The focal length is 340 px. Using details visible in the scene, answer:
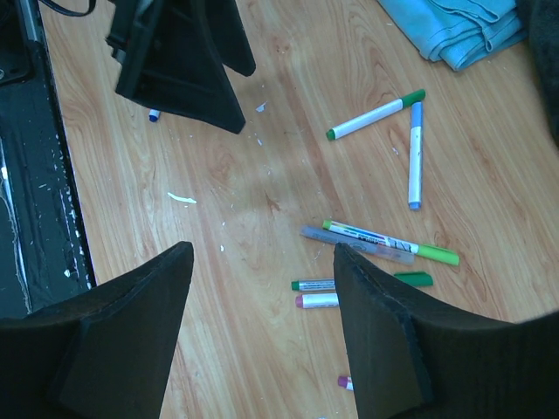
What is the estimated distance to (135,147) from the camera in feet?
1.270

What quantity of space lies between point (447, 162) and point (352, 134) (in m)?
0.109

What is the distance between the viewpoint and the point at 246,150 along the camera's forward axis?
1.257 ft

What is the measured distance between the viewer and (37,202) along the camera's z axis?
0.375m

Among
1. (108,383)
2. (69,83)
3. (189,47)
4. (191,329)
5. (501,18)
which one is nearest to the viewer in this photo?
(108,383)

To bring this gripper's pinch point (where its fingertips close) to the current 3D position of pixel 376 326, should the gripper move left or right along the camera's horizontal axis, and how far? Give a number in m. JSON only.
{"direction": "right", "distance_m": 0.032}

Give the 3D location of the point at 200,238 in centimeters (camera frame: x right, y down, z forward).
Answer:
(-8.2, 3.4, 36.3)

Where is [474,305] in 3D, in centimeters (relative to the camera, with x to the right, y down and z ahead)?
(20.1, 9.9, 34.2)

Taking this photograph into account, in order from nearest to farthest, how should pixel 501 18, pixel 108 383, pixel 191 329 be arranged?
pixel 108 383
pixel 191 329
pixel 501 18

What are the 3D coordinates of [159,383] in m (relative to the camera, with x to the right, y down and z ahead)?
(-0.038, 0.057, 0.108)

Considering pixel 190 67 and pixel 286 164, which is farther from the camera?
pixel 286 164

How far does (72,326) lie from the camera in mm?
62

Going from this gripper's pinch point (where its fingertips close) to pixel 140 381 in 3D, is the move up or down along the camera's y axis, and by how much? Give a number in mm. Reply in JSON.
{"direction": "down", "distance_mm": 28}

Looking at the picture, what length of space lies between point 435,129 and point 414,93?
4.7 centimetres

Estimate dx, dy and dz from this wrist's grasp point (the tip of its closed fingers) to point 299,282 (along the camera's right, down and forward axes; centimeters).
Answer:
(2.9, 5.7, 19.6)

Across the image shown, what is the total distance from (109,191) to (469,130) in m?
0.410

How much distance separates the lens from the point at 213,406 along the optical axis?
0.328 m

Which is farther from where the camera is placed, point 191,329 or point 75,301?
point 191,329

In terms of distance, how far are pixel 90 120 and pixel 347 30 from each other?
32.6 centimetres

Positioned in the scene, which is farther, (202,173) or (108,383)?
(202,173)

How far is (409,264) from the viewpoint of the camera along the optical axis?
35.2 cm

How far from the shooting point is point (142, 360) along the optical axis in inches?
3.70

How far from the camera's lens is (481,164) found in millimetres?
373

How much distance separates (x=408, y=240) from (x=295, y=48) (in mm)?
260

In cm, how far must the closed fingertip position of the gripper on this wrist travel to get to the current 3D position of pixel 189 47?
13.3

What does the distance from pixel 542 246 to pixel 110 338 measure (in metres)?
0.420

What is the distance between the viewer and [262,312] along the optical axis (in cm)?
34.6
